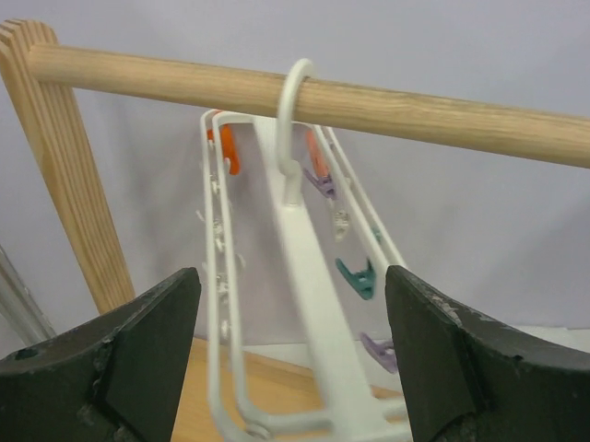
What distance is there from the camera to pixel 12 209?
509mm

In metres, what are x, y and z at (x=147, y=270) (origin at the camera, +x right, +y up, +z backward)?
(-0.227, -0.076, -0.612)

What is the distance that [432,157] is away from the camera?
1.687ft

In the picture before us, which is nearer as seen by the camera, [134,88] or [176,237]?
[134,88]

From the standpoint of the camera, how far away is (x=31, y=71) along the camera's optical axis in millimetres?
292

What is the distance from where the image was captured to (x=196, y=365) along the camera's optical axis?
0.71 metres

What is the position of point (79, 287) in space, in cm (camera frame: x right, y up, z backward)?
(-33.4, -10.4, -61.6)

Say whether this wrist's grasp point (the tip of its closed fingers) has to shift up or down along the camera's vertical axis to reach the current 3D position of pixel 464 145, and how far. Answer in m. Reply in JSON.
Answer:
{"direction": "up", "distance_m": 0.066}

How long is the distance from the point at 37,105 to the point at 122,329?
0.28 m

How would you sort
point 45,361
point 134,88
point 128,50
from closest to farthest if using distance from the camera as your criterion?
1. point 45,361
2. point 134,88
3. point 128,50

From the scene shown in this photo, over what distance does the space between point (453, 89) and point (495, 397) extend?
0.45 m

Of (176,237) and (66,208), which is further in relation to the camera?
(176,237)

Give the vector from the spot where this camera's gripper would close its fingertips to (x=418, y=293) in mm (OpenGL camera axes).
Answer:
(35, -1, 40)

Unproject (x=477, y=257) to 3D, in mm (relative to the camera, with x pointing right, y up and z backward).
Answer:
(293, -59, -638)

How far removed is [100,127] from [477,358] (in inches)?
19.19

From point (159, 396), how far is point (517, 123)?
0.24 m

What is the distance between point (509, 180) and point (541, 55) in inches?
6.69

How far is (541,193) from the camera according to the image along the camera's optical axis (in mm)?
562

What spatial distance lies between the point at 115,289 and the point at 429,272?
1.544 ft

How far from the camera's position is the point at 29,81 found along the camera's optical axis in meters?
0.29

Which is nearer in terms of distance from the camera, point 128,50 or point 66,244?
point 128,50

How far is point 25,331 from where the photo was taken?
60.8 cm

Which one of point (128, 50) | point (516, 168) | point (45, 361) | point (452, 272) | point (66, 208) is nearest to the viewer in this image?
point (45, 361)

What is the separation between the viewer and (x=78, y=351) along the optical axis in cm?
7.2

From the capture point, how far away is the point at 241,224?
558 millimetres

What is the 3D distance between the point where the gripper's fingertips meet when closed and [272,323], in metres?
0.58

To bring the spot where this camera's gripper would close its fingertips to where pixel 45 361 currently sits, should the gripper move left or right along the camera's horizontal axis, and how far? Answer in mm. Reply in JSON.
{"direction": "left", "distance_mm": 40}
